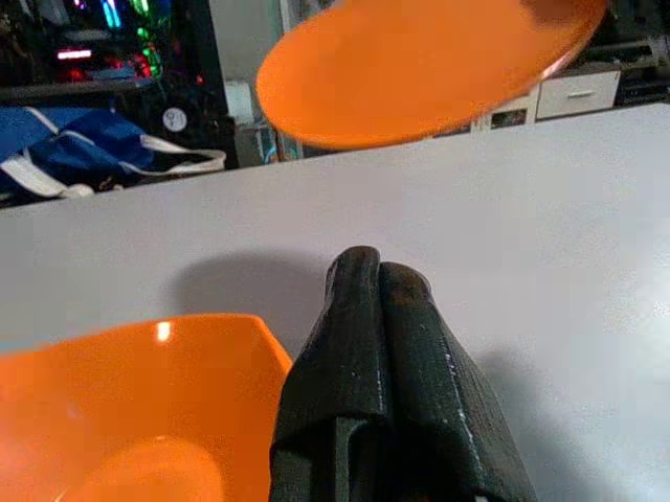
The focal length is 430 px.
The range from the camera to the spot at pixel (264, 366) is 22 centimetres.
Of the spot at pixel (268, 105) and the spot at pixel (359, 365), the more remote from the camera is the spot at pixel (268, 105).
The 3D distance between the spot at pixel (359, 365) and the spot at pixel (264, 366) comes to 17 centimetres.
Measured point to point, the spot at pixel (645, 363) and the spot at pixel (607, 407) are 5 centimetres apart.
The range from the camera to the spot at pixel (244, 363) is 23 centimetres.
